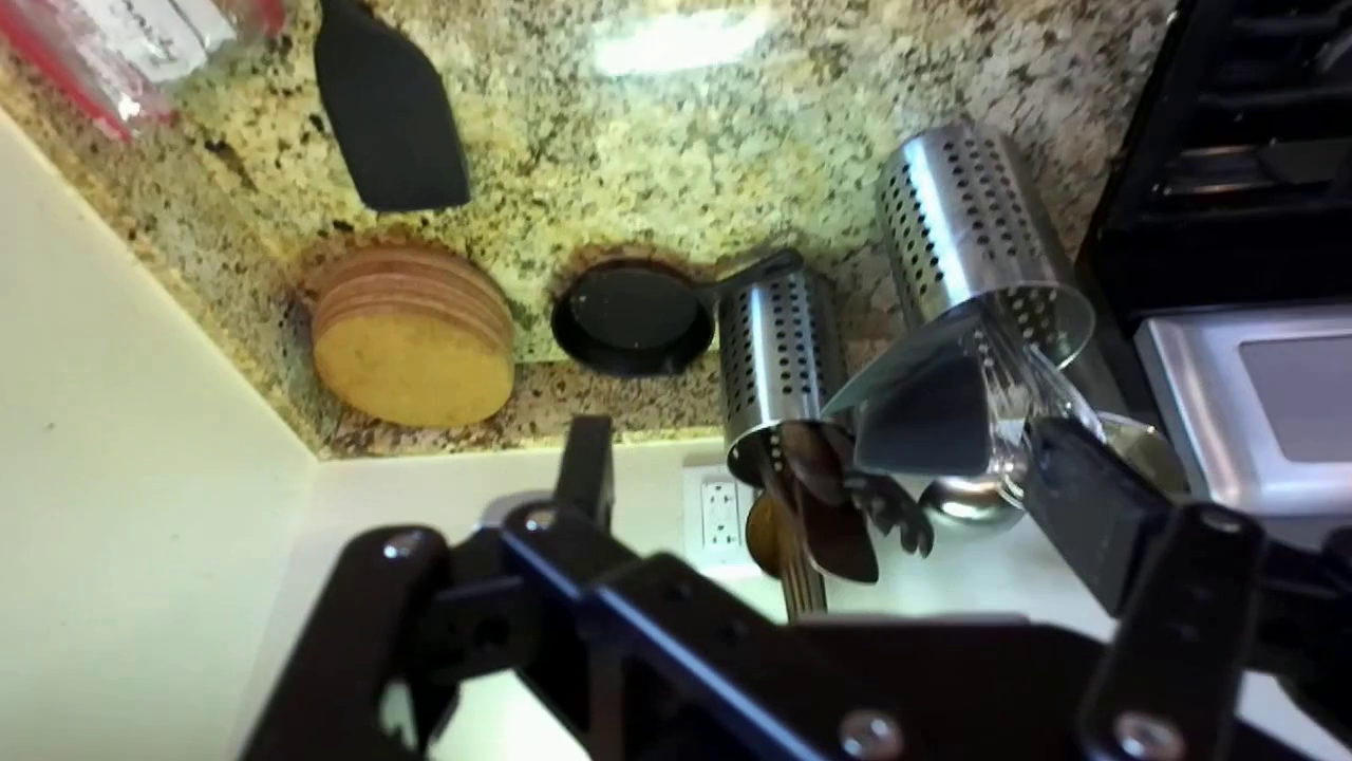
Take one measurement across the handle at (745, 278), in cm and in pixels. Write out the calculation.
True size ≈ 10.4 cm
Endpoints: (700, 298), (801, 255)
Apparent size = √((801 − 700)² + (298 − 255)²) = 110 px
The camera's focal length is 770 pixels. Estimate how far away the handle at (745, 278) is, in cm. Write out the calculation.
Distance from the camera = focal length × true size ÷ apparent size = 770 × 10.4 ÷ 110 = 72.8 cm
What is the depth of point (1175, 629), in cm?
8.6
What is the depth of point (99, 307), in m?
0.562
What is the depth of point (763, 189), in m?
0.659
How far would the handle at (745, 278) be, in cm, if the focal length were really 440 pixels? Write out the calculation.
Distance from the camera = focal length × true size ÷ apparent size = 440 × 10.4 ÷ 110 = 41.6 cm
